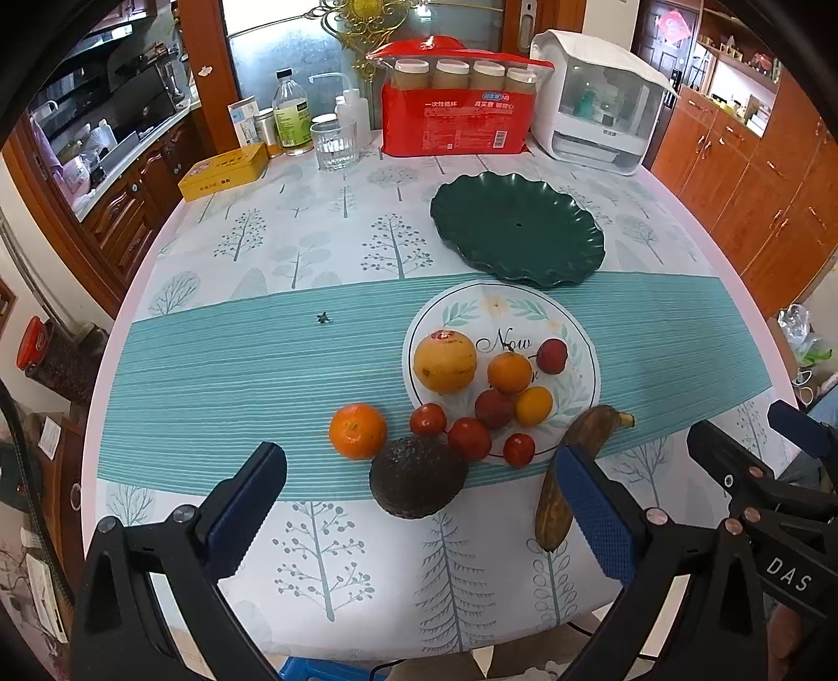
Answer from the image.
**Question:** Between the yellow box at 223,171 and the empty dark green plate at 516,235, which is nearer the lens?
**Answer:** The empty dark green plate

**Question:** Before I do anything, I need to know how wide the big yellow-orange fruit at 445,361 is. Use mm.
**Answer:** Approximately 52 millimeters

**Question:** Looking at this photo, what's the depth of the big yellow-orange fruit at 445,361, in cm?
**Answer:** Approximately 25.1 centimeters

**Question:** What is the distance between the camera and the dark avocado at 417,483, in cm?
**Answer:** Approximately 19.7 centimeters

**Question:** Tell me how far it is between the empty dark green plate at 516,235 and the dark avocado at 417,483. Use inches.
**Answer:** Approximately 13.3 inches

